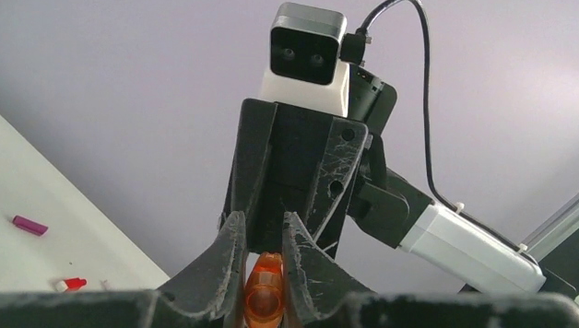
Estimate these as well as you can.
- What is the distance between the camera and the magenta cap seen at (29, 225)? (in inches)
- approx. 19.0 in
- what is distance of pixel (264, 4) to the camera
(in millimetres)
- approx. 693 mm
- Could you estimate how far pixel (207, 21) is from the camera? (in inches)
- approx. 27.3 in
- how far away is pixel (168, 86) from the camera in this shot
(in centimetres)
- approx. 70.0 cm
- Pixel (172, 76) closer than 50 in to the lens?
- yes
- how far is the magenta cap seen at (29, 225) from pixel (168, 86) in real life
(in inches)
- approx. 12.9 in
